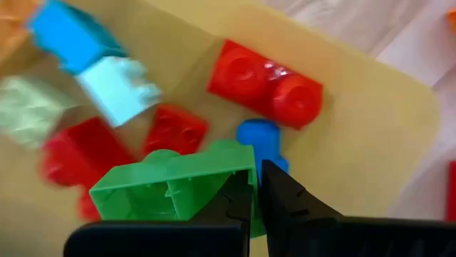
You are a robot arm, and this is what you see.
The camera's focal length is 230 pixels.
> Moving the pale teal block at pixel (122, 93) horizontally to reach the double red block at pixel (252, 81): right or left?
right
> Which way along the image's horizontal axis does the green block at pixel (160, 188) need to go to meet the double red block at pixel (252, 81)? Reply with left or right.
right
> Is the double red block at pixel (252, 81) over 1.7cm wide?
Yes
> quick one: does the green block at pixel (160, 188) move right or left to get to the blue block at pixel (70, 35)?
left
